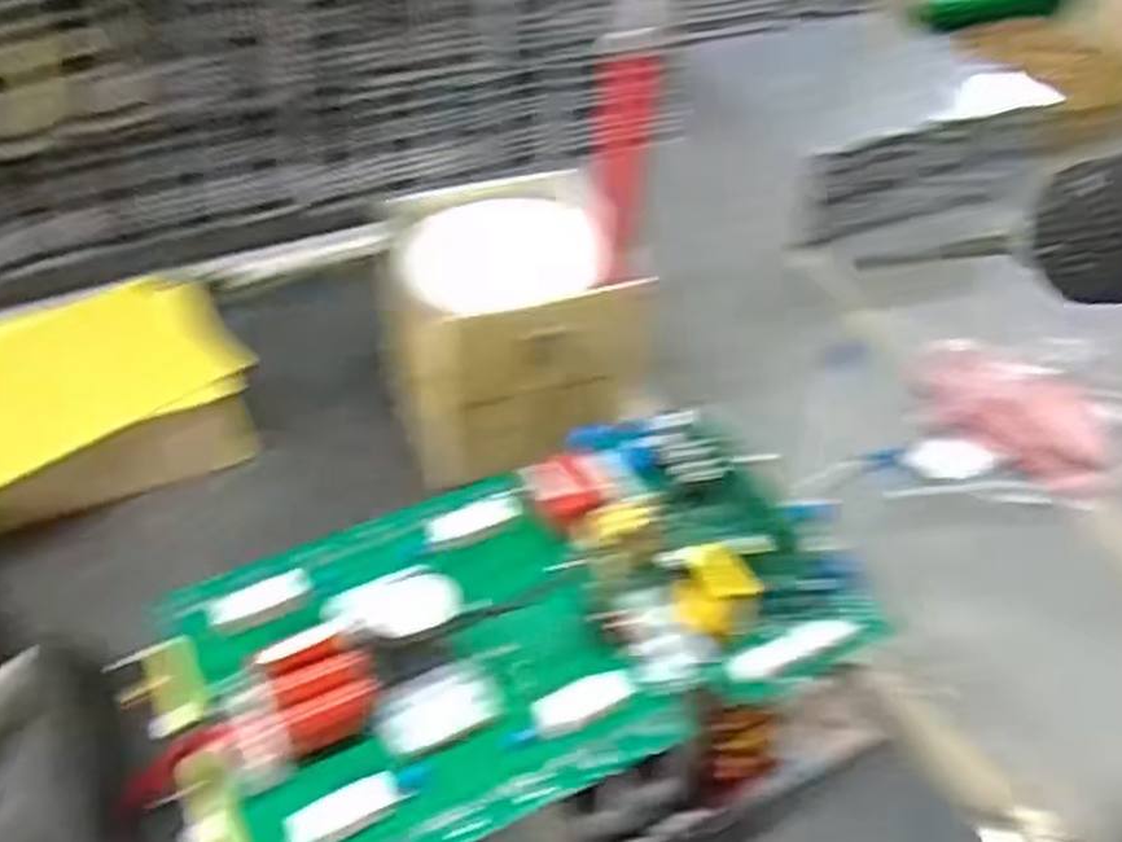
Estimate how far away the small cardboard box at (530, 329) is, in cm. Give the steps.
Edges: (510, 177), (510, 470)
Physical span ≈ 15.2 cm
Span in pixels = 470 - 177 = 293 px
Focal length ≈ 1000 px
Distance = focal length · physical span / span in pixels = 1000 · 15.2 / 293 = 51.9 cm
